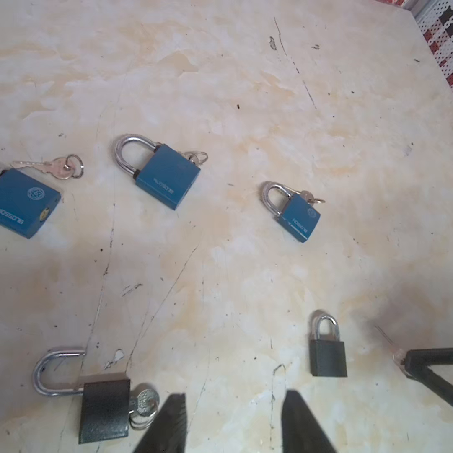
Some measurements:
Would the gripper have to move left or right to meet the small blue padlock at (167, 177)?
Left.
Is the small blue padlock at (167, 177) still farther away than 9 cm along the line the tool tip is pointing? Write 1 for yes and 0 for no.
1
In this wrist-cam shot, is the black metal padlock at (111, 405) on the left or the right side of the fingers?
Left.
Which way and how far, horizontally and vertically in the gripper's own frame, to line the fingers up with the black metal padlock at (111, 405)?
7.6 cm to the left, 7.5 cm down.
